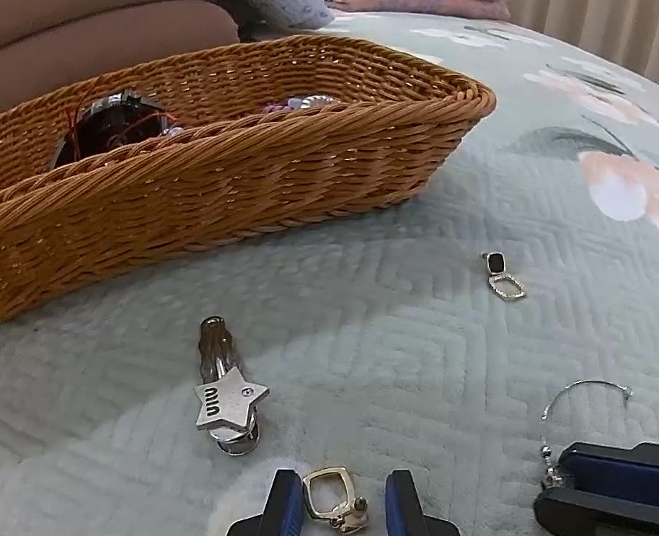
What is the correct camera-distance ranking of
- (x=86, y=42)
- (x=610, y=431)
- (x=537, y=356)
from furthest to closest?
(x=86, y=42), (x=537, y=356), (x=610, y=431)

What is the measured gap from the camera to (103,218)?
15.1 centimetres

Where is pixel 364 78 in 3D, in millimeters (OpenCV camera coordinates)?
(21, -128, 278)

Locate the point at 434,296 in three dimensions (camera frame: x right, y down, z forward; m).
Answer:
(0.041, 0.011, 0.172)

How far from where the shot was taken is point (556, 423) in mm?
126

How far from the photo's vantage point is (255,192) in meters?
0.178

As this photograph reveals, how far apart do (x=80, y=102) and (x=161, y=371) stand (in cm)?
21.6

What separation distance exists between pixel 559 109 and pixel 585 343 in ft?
1.199

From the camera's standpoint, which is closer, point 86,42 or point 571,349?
point 571,349

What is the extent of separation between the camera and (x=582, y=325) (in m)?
0.162

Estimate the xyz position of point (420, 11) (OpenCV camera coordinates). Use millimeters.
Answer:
(257, -796, 1177)

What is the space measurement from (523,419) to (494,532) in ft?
0.133

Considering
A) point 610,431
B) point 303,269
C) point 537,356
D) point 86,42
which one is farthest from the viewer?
point 86,42

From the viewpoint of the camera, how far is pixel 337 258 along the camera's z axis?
7.45 inches

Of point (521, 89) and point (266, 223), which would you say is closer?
point (266, 223)

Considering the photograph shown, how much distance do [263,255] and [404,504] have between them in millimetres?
124

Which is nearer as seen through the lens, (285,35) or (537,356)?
(537,356)

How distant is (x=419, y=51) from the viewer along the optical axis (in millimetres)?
598

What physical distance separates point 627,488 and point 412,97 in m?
0.217

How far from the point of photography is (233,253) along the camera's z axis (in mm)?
192

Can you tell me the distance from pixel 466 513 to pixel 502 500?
0.040 ft

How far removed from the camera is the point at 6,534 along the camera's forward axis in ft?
0.304

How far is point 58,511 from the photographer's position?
0.101 metres
